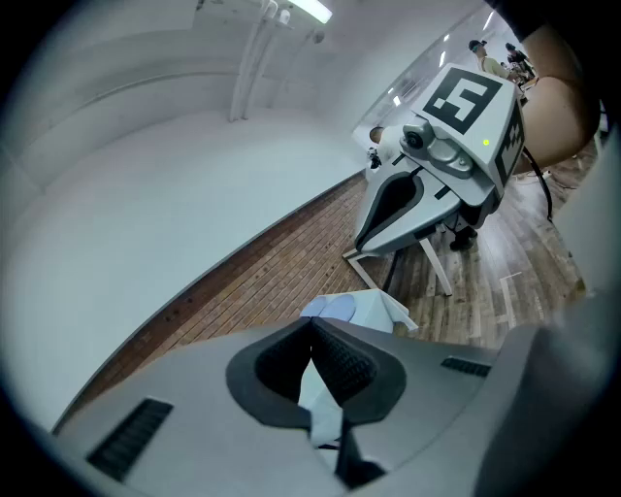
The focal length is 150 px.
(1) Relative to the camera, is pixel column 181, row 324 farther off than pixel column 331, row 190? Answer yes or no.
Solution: no
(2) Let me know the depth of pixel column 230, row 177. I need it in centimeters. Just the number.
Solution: 106.6
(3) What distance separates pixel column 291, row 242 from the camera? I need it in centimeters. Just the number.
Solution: 130.4
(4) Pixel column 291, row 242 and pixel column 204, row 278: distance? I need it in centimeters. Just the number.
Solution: 75.0
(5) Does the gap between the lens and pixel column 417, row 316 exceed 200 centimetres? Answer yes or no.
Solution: no
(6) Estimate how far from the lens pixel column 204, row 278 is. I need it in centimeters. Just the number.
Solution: 87.2
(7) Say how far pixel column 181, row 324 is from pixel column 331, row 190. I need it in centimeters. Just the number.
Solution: 203.2
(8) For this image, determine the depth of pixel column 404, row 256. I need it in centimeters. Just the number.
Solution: 201.9
